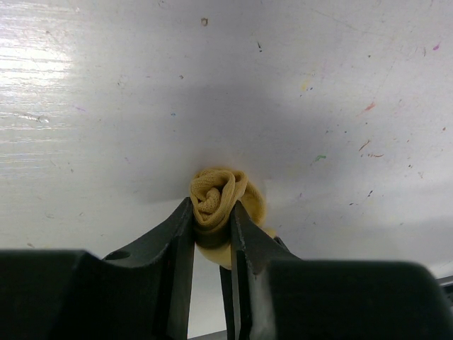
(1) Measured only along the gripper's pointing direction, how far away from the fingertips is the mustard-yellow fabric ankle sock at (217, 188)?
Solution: 0.006 metres
